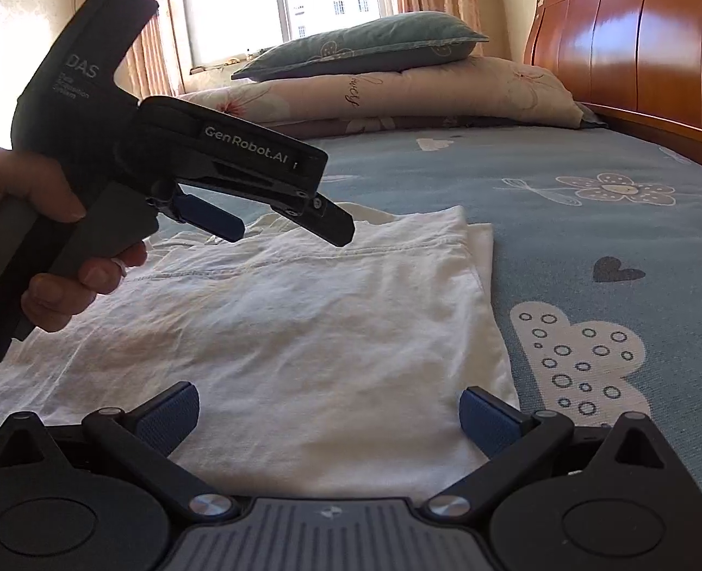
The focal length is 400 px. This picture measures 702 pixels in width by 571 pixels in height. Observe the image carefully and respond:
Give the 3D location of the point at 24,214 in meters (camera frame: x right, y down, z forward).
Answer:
(-0.137, -0.031, 0.128)

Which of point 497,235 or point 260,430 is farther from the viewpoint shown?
point 497,235

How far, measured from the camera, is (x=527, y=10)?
1619mm

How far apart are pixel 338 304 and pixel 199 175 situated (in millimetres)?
99

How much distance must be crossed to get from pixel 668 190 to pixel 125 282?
60.2 centimetres

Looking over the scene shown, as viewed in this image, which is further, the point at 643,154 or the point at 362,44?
the point at 362,44

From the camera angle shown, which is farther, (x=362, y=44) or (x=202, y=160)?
(x=362, y=44)

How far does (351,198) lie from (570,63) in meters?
1.137

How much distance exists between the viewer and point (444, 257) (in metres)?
0.240

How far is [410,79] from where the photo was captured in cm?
90.8

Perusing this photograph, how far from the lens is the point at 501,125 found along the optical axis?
0.923 metres

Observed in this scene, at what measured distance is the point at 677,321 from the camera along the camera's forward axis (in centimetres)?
17.7

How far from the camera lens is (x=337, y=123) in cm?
97.7

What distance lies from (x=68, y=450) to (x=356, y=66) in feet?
3.608

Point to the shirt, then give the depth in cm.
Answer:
(291, 321), 20.5 cm

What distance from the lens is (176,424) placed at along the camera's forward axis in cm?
11.0

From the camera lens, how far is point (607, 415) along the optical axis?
0.142m

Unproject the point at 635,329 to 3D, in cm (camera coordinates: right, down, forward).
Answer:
(15.7, 2.3, 18.1)
